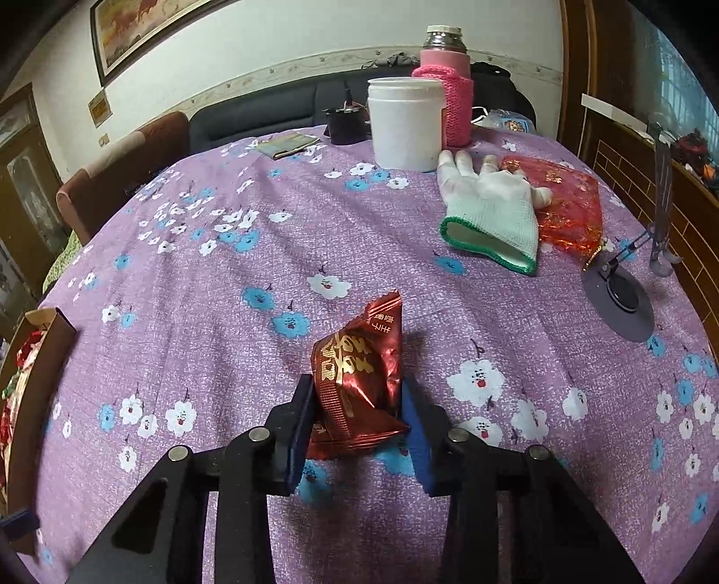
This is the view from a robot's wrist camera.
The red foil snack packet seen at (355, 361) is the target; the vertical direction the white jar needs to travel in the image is down.
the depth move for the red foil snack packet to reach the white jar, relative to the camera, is farther
